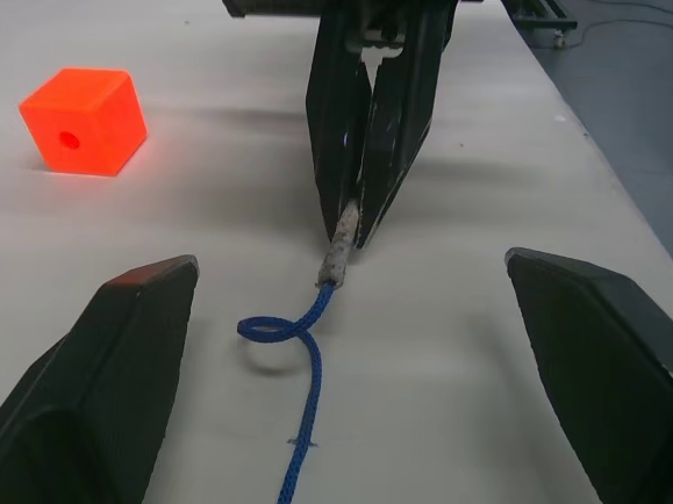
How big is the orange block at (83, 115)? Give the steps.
True size ≈ 3.9 cm
Edge pixels: (83, 69), (83, 172)
Apparent size = 172 - 69 = 103 px
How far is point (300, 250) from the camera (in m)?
0.135
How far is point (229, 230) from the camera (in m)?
0.145
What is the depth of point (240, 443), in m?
0.097
